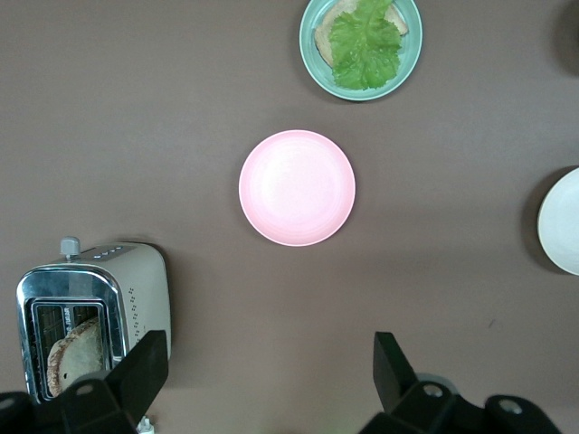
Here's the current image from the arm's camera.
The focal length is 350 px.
So how far away from us is pixel [216, 380] in this picture?
A) 68.2 centimetres
B) 37.3 centimetres
C) 20.4 centimetres
Answer: A
Can you tell how far pixel [137, 268] is from the camera?
A) 55.0 centimetres
B) 34.0 centimetres
Answer: A
camera to pixel [278, 56] distance pls
A) 31.8 centimetres
B) 59.4 centimetres
Answer: B
Please estimate how far pixel [544, 40] lies from pixel [150, 207].
A) 73.3 centimetres
B) 228.6 centimetres
C) 129.4 centimetres
D) 403.7 centimetres
Answer: A
